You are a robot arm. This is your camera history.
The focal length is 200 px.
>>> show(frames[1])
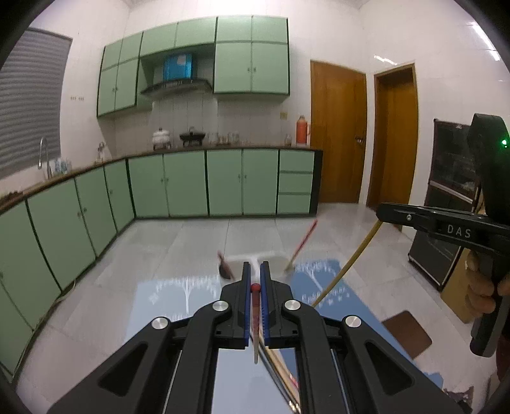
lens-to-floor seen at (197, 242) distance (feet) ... 5.5
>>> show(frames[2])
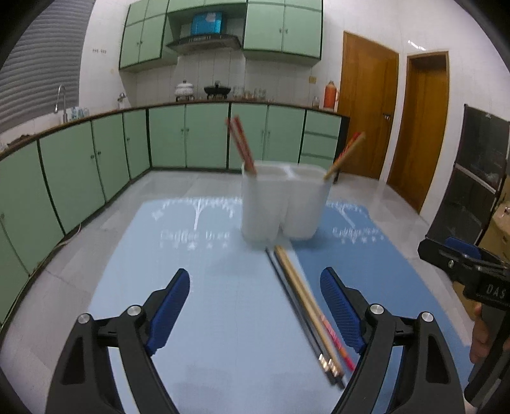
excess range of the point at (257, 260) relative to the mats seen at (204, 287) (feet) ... 0.2
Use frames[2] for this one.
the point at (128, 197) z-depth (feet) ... 4.9
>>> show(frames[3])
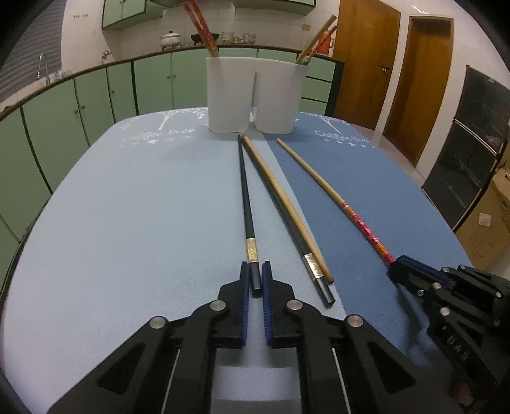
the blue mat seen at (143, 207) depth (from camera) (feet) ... 0.5
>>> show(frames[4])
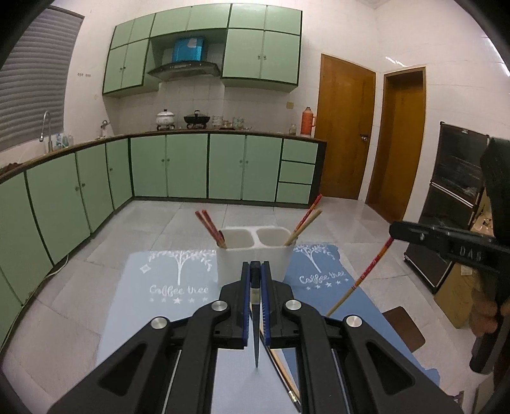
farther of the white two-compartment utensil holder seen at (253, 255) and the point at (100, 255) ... point at (100, 255)
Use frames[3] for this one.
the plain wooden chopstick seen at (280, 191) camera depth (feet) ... 0.6
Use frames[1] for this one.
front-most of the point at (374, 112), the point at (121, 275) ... point at (121, 275)
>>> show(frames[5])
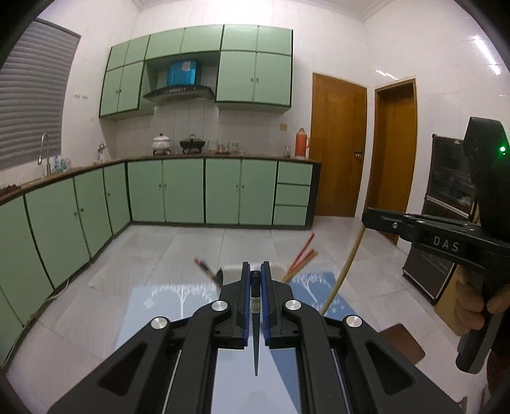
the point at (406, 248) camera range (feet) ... 5.4
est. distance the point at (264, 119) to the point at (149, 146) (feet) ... 5.1
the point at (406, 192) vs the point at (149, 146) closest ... point at (406, 192)
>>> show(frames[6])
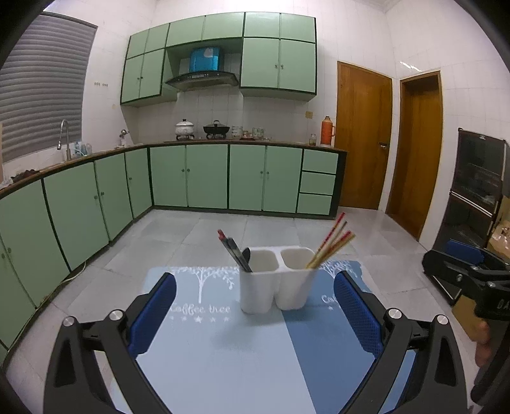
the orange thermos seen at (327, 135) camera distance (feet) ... 6.3
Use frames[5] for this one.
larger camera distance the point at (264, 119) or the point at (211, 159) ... point at (264, 119)
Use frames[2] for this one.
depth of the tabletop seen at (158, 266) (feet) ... 0.9
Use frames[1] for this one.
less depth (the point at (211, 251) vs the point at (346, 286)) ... point at (346, 286)
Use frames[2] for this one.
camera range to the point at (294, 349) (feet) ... 0.6
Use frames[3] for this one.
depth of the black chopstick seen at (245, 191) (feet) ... 0.6
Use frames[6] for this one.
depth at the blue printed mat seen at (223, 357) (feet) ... 0.8
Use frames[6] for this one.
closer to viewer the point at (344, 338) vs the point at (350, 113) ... point at (344, 338)
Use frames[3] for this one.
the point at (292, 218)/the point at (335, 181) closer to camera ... point at (292, 218)
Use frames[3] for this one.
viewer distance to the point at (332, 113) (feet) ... 5.7
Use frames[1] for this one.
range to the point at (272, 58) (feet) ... 5.3
